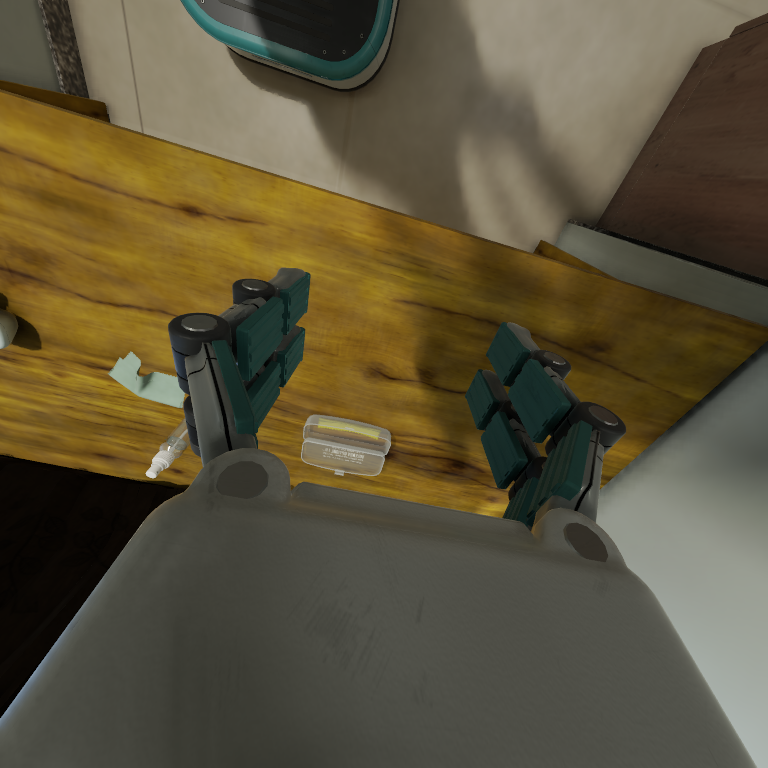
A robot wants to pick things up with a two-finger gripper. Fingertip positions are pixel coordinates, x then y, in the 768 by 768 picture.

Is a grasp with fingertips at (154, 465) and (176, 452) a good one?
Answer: Yes

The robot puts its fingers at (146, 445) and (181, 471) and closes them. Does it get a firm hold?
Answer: Yes

